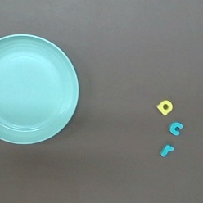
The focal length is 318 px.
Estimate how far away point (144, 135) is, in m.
0.61
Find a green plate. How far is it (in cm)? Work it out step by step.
Pixel: (22, 89)
Opposite edges: (23, 34), (23, 144)
Apparent span = 144 - 34 = 110 px
Real span ≈ 19.8 cm
Distance from the camera = focal length * real span / apparent span = 318 * 19.8 / 110 = 57.2 cm
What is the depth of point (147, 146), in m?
0.62
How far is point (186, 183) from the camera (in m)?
0.63
